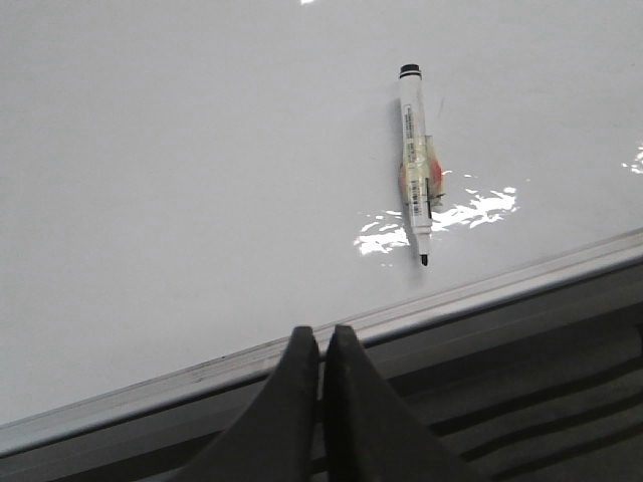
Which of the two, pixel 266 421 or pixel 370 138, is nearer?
pixel 266 421

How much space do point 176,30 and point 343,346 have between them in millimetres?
344

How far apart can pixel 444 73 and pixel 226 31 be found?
16.6 centimetres

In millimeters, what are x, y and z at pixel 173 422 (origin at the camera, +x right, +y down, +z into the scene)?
(-109, 147, 365)

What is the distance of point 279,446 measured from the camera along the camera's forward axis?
0.223 feet

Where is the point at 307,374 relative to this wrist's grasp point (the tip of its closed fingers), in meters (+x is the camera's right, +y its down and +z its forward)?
(-0.002, -0.005, -0.027)

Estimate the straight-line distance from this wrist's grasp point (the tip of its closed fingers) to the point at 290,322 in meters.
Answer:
0.23

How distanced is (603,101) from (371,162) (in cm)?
17.2

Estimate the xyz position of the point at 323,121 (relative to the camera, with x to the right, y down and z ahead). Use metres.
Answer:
(0.001, -0.074, 0.365)

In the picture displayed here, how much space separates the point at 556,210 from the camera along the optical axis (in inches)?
13.88

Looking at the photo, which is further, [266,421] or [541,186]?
[541,186]

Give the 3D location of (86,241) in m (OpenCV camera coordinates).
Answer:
(-0.169, 0.015, 0.360)

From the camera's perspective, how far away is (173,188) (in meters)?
0.36

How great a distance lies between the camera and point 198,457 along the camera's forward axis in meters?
0.06

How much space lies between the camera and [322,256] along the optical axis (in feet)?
1.16

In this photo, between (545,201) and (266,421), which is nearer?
(266,421)

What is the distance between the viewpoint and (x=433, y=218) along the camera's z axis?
13.97 inches

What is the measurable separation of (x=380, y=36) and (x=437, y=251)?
0.540ft

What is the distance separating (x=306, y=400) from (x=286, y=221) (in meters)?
0.28

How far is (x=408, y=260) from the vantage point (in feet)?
1.15

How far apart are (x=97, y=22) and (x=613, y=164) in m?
0.39

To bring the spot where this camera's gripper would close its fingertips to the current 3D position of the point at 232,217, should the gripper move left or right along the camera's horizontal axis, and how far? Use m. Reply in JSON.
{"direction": "left", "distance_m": 0.064}

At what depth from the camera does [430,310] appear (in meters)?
0.35

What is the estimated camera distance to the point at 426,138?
346 mm

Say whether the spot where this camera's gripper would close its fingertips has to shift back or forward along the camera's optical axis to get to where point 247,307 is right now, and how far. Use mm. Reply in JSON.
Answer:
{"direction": "forward", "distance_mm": 233}
